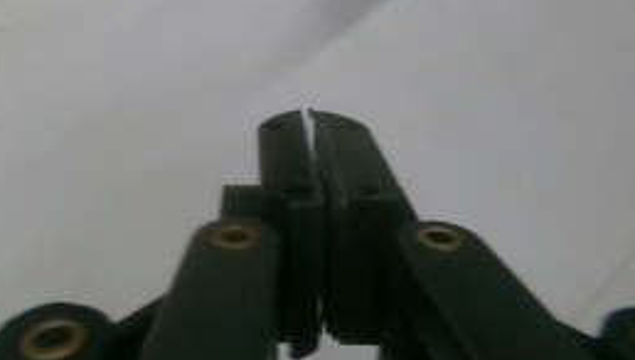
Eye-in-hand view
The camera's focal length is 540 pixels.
is the spot at (x=412, y=247) behind the spot at (x=146, y=94) depth-wise
Return a boolean.
Answer: False
Give me the range from the camera to the spot at (x=119, y=176). Measure in inches.
Answer: 7.3 inches.
Is the spot at (x=340, y=289) located more distant from the camera compared to the spot at (x=87, y=65)? Return a boolean.
Answer: False
what depth is the spot at (x=8, y=257) at
Measure in inches.
Answer: 6.5 inches.
The spot at (x=375, y=163) is how far from the spot at (x=8, y=257) in inches?
Answer: 5.2 inches.
